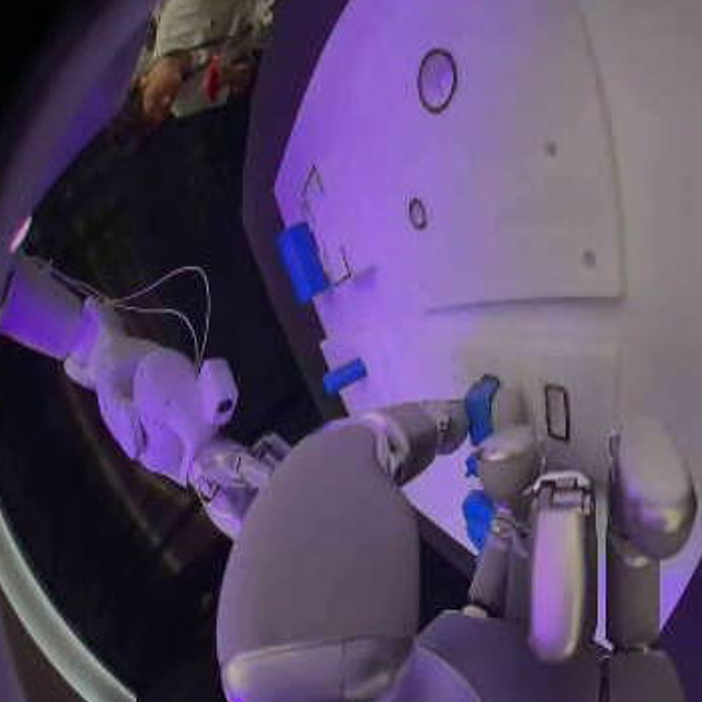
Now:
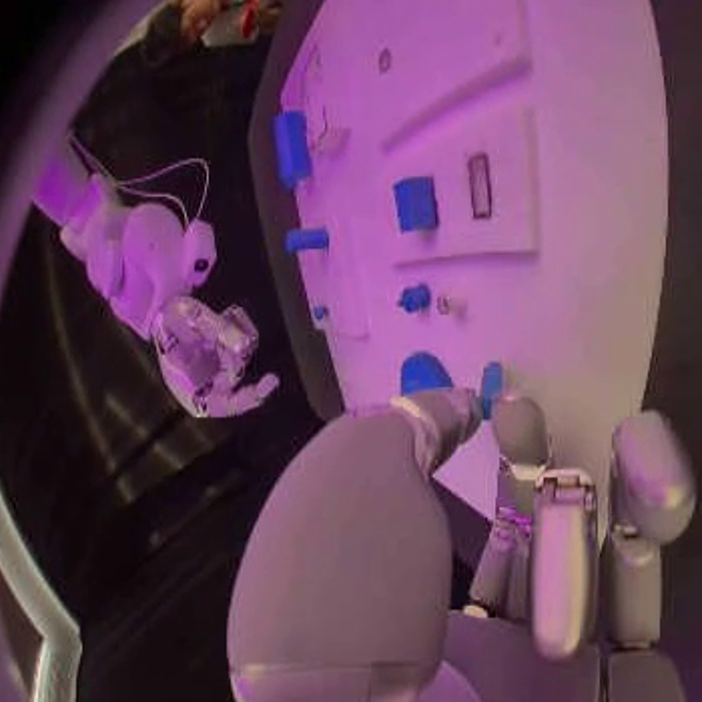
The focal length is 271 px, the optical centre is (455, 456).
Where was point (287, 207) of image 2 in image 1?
[301, 303]
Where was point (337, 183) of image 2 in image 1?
[365, 315]
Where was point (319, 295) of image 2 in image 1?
[356, 405]
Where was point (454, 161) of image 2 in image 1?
[525, 370]
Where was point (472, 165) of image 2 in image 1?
[548, 385]
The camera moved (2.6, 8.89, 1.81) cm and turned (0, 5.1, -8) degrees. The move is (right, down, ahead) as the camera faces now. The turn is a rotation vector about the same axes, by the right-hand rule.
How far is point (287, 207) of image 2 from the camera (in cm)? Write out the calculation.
In image 1: (301, 303)
Lens distortion: too large to triangulate
Estimated depth ≈ 29.1 cm
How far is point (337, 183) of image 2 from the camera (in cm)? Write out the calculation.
In image 1: (365, 315)
Lens distortion: too large to triangulate
Estimated depth ≈ 17.8 cm
